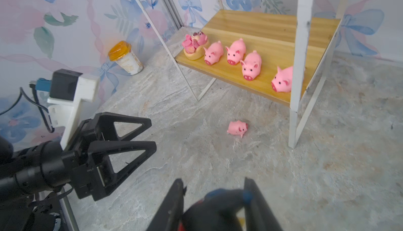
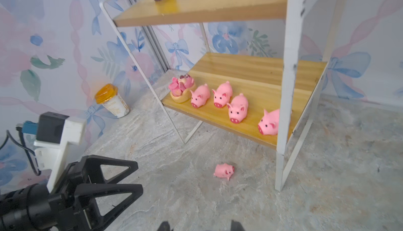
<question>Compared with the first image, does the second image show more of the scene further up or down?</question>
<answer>up</answer>
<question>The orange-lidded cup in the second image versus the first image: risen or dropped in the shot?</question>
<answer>dropped</answer>
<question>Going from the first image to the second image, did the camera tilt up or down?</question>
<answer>up</answer>
